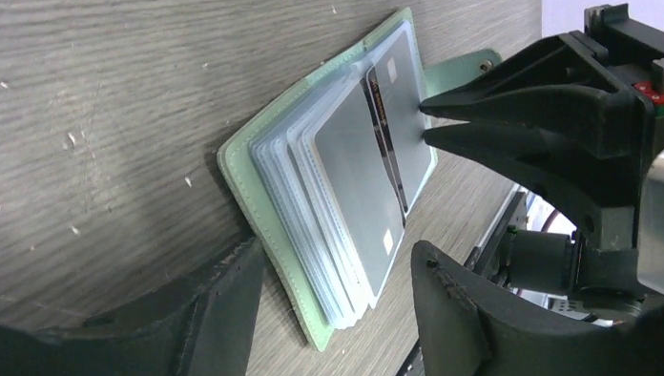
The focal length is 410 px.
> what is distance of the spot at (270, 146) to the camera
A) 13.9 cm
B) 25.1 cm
A
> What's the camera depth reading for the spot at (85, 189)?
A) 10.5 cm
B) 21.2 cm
A
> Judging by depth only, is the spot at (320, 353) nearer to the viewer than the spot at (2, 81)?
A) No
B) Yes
A
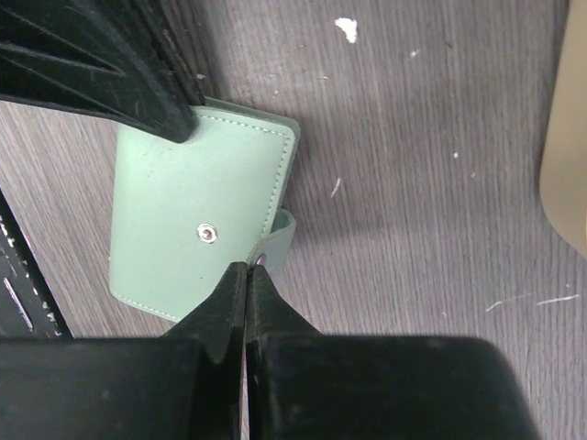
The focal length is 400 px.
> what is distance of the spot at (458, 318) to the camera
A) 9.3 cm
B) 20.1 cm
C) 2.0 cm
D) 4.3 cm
B
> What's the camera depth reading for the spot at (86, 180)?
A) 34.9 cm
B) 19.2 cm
B
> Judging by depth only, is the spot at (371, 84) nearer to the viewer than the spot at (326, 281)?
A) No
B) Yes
B
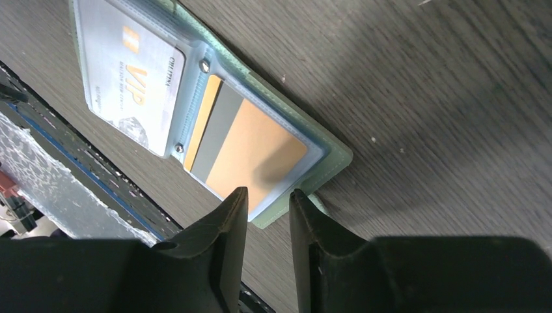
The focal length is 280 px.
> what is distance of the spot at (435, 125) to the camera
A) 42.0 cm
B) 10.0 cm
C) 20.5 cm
B
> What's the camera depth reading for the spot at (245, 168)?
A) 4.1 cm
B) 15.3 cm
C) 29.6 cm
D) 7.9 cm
B
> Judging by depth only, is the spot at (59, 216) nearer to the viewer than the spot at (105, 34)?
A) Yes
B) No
B
